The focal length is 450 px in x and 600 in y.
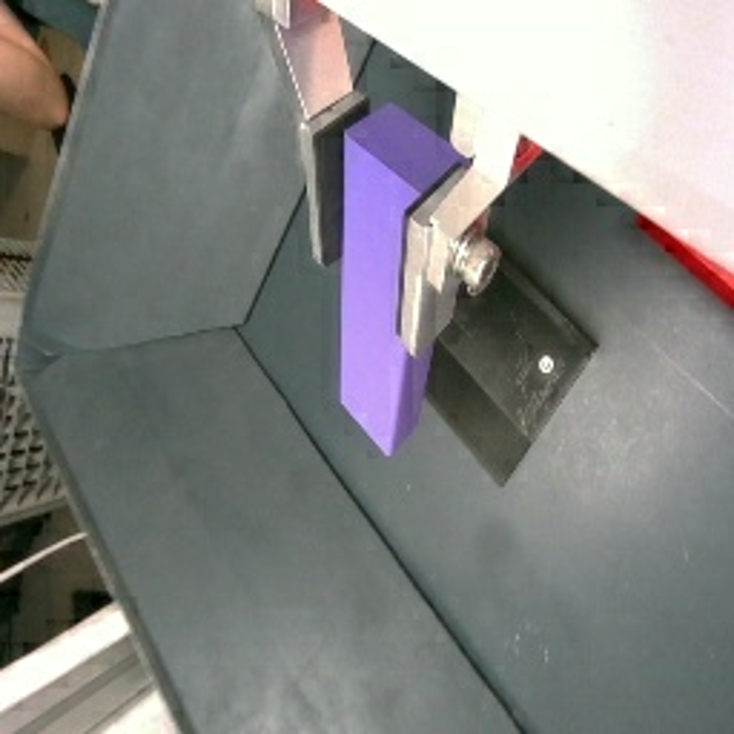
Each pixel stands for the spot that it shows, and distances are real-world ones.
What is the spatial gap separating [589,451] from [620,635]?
0.357 feet

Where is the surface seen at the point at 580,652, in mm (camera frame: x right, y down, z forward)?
(179, 173, 359)

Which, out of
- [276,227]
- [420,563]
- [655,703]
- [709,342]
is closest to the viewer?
[709,342]

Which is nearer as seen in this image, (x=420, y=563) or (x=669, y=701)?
(x=669, y=701)

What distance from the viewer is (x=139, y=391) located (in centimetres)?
48.7

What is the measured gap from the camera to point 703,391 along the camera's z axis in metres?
0.314

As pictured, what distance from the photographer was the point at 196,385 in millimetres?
493

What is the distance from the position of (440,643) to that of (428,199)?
1.187 feet

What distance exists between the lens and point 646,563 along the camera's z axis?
1.097 ft

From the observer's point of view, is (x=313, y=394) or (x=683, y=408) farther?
(x=313, y=394)

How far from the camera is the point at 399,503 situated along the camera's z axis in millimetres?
433

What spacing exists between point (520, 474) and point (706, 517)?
0.128 metres

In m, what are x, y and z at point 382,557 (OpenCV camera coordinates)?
(0.023, 0.137, 0.427)

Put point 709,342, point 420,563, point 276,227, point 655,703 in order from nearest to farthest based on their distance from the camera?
1. point 709,342
2. point 655,703
3. point 420,563
4. point 276,227

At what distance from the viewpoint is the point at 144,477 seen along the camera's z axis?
449mm

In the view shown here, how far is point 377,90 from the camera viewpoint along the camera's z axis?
427 mm

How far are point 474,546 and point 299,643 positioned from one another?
0.169 m

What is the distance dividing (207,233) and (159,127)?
8.7 cm

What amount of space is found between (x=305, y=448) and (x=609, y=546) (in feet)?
0.928

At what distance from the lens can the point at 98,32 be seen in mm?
394

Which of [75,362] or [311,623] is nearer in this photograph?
[311,623]

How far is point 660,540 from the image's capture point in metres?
0.329

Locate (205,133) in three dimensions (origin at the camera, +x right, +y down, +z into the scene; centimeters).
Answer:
(-15.0, -17.1, 43.4)
